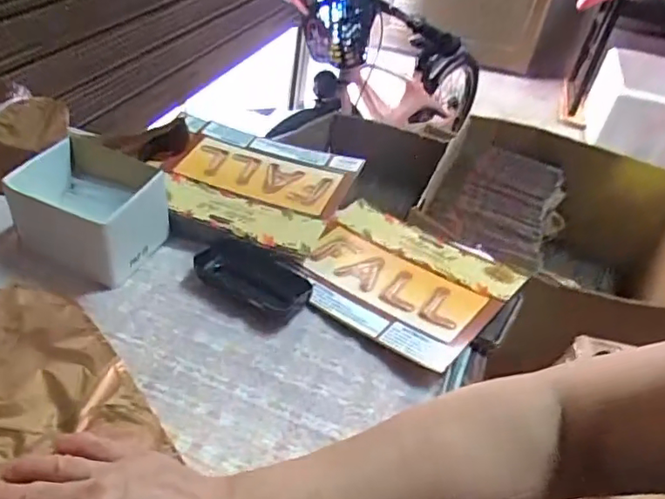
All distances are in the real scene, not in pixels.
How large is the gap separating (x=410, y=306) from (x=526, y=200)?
78.7 centimetres

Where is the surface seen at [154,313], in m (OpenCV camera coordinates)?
(-0.156, 0.056, 0.482)

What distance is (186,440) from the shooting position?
399mm

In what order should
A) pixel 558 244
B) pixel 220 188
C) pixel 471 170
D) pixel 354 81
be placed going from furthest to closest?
pixel 354 81
pixel 558 244
pixel 471 170
pixel 220 188

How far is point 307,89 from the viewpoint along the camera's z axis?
104.79 inches

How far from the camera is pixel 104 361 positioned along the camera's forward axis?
1.424 feet

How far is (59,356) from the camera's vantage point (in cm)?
43.2

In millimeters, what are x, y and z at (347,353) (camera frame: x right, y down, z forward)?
(11, 87, 478)

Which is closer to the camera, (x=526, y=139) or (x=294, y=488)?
(x=294, y=488)

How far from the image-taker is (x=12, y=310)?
455mm

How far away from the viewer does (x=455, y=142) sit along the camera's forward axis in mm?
1323

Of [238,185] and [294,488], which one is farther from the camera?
[238,185]

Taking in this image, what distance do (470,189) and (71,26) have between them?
2.739 ft

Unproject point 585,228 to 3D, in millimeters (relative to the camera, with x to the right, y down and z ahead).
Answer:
(555, -44, 1343)

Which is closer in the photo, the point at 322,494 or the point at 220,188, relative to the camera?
the point at 322,494

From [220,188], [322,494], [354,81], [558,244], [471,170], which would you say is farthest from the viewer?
[354,81]

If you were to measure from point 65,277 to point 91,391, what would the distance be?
0.443 ft

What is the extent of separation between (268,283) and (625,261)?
3.574 feet

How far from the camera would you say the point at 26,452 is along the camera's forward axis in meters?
0.364

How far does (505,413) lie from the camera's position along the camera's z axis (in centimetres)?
35.8

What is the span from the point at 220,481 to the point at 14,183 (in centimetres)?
32.0

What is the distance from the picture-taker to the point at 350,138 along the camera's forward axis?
1318 millimetres

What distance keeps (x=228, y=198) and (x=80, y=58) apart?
2.626ft
